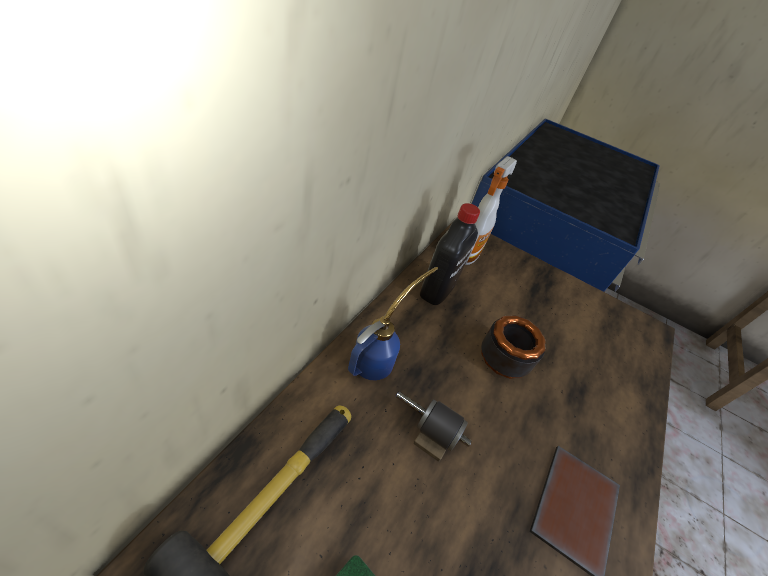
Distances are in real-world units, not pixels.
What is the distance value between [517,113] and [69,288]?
3.898 ft

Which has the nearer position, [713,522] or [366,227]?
[366,227]

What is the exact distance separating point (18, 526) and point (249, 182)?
1.156ft

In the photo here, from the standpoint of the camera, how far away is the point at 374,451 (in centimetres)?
63.7

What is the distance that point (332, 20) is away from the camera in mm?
346

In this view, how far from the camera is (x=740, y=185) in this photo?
74.68 inches

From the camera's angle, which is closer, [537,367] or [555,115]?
[537,367]

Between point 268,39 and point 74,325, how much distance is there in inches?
9.95

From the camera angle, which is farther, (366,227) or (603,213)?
(603,213)

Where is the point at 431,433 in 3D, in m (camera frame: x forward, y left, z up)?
(0.637, -0.076, -0.233)

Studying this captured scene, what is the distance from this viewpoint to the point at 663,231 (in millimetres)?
2178

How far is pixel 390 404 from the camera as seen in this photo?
69.9 cm

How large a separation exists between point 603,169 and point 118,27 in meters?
1.51

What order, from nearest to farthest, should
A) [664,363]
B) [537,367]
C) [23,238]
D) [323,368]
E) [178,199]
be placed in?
[23,238] < [178,199] < [323,368] < [537,367] < [664,363]

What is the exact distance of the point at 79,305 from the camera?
280mm

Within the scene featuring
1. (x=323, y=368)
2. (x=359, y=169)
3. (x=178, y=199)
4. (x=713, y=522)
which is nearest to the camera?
(x=178, y=199)

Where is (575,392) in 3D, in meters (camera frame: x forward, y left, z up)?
(0.793, -0.381, -0.208)

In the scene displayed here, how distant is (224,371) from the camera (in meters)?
0.49

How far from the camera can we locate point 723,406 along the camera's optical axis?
194.4 cm

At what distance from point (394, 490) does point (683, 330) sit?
8.205 feet

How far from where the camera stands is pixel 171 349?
1.273 ft

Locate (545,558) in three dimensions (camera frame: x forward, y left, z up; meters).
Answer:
(0.575, -0.233, -0.391)

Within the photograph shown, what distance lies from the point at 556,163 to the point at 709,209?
1.25 m
